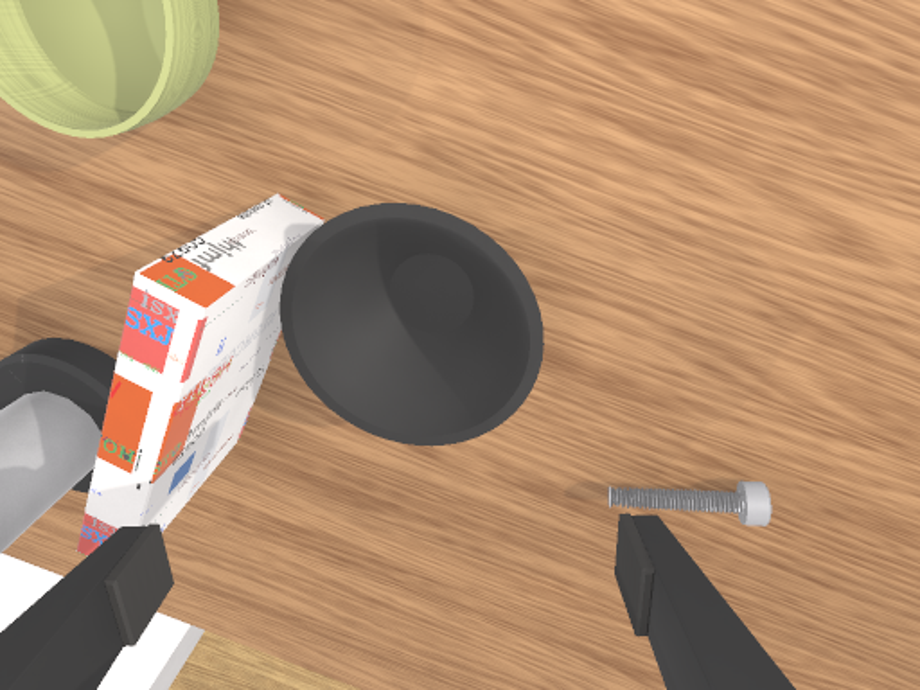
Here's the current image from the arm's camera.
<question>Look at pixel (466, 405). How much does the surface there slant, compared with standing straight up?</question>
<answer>30 degrees.</answer>
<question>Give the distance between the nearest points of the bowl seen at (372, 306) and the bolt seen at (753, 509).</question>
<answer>8.0 cm.</answer>
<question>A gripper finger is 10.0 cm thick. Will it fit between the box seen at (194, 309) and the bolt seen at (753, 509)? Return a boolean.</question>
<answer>True</answer>
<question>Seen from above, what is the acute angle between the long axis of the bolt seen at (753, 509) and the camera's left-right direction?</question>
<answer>6 degrees.</answer>
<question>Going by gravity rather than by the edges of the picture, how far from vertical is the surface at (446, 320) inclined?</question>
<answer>89 degrees.</answer>
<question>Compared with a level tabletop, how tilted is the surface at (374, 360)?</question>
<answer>54 degrees.</answer>
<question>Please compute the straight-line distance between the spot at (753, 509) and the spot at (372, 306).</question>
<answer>18.5 cm.</answer>
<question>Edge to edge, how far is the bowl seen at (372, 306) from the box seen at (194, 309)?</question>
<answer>0.4 cm.</answer>
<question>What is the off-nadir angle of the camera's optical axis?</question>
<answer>30 degrees.</answer>
